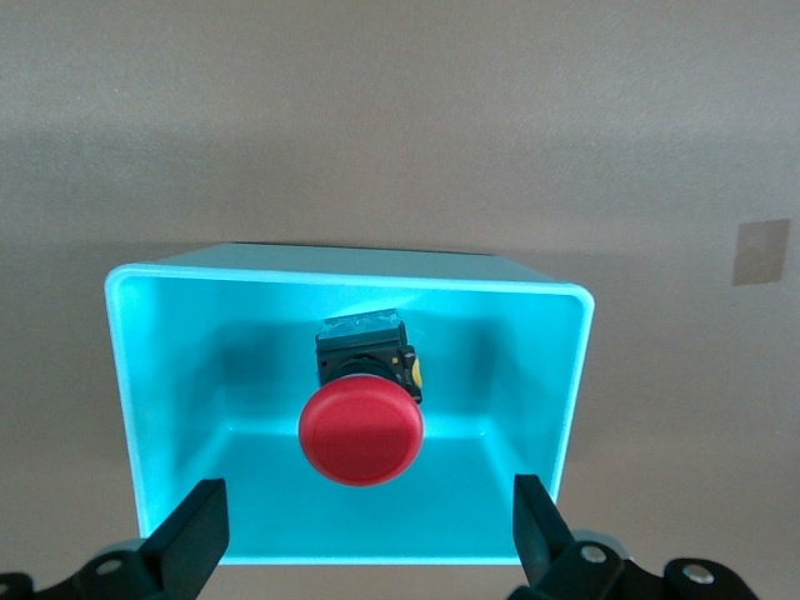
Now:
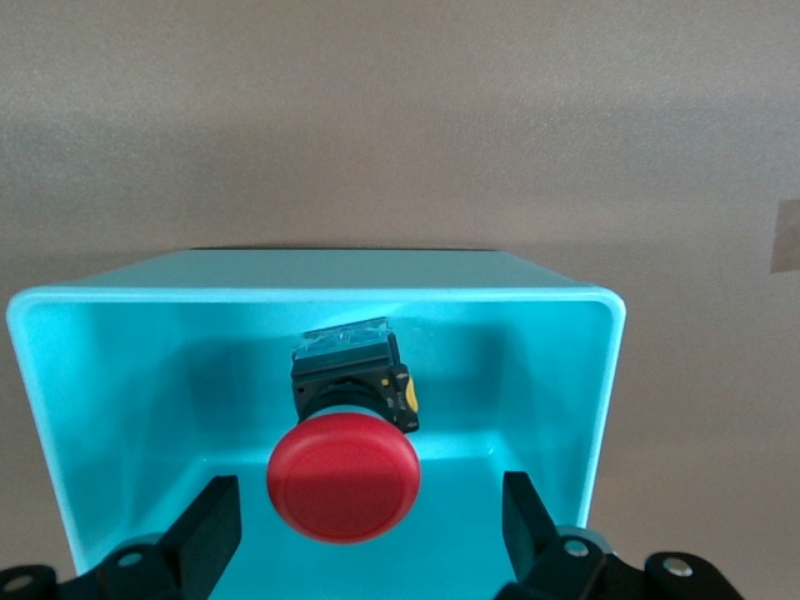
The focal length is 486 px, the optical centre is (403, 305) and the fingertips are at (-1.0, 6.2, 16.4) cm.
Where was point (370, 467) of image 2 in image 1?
[383, 421]
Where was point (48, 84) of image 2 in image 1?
[125, 100]
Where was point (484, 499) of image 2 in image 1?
[475, 473]
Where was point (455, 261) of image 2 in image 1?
[458, 262]
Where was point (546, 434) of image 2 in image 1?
[530, 414]
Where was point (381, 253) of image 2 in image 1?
[396, 252]
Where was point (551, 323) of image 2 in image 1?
[536, 317]
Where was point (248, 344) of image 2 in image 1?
[275, 327]
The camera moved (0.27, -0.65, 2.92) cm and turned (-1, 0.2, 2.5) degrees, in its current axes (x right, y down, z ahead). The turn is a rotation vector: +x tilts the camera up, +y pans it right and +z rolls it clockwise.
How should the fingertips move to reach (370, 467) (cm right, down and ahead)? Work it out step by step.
In image 1: (383, 421)
Lens distortion: small
Without the rotation = (383, 421) rotated by (1, -0.2, -2.5) degrees = (386, 413)
Shift in y = 413 - 467 = -54 px
Pixels from centre = 413 - 305 = 108 px
Depth = (focal length × move down - pixels from centre × move ahead) / shift = (486 × (-0.65) - 108 × 2.92) / (-54) = (-315.9 - 315.36) / (-54) = -631.26 / (-54) = 11.7 cm
Right of the camera = (x - centre x) × depth / focal length = (370 - 403) × 11.7 / 486 = -0.8 cm
Down from the camera = (y - centre y) × depth / focal length = (467 - 305) × 11.7 / 486 = 3.9 cm
Offset = (right, down, depth) - fingertips = (-0.8, 3.9, 11.7) - (-1.0, 6.2, 16.4) = (0.2, -2.3, -4.7) cm
Between the fingers? no
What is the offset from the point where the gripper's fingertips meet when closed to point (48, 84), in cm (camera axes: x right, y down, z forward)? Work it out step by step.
In image 1: (125, 100)
Lens distortion: small
Without the rotation = (125, 100) rotated by (1, -0.2, -2.5) degrees = (112, 102)
Shift in x = 112 - 48 = 64 px
Pixels from centre = 112 - 403 = -291 px
Depth = (focal length × move right - pixels from centre × move ahead) / shift = (486 × 0.27 - (-291) × 2.92) / 64 = (131.22 - (-849.72)) / 64 = 980.94 / 64 = 15.3 cm
Right of the camera = (x - centre x) × depth / focal length = (48 - 403) × 15.3 / 486 = -11.2 cm
Down from the camera = (y - centre y) × depth / focal length = (84 - 305) × 15.3 / 486 = -7.0 cm
Offset = (right, down, depth) - fingertips = (-11.2, -7.0, 15.3) - (-1.0, 6.2, 16.4) = (-10.2, -13.2, -1.1) cm
Between the fingers? no
